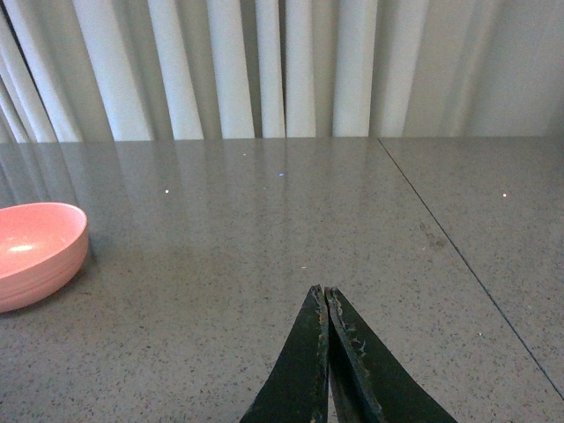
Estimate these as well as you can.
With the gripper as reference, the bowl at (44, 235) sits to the left.
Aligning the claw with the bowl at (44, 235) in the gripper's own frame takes 26.9cm to the left and 14.0cm down.
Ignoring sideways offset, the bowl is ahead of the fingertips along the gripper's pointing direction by 24.1cm.
